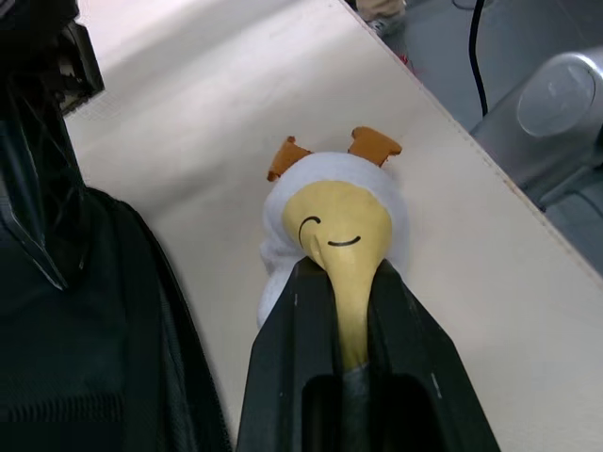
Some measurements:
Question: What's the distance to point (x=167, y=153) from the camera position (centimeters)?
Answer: 19.8 cm

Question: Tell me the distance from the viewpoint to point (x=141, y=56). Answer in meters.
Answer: 0.256 m

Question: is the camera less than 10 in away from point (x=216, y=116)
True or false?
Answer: true

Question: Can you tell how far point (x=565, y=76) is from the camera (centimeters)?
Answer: 26.6 cm

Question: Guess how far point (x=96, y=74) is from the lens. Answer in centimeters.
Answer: 13.7 cm

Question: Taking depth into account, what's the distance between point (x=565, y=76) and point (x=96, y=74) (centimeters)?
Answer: 30.1 cm

